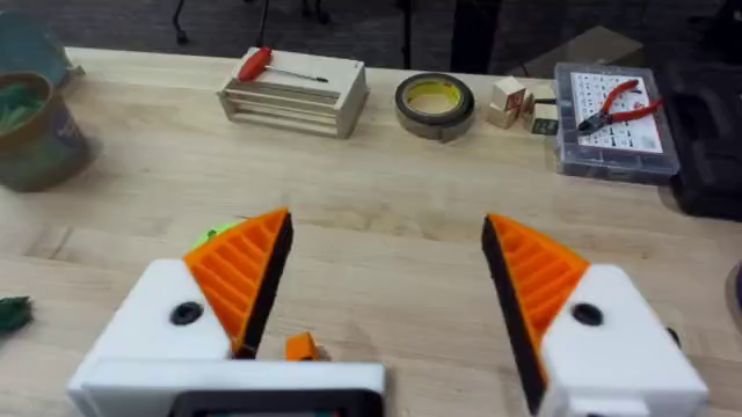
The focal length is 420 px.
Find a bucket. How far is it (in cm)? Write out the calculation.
Position in the image: (44, 148)
Opposite edges: (44, 77), (44, 188)
Span in pixels = 188 - 77 = 111 px
True span ≈ 14.4 cm
Depth = focal length · true span / span in pixels = 420 · 14.4 / 111 = 54.5 cm
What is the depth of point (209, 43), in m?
2.358
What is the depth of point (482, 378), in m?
0.395
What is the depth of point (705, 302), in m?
0.427
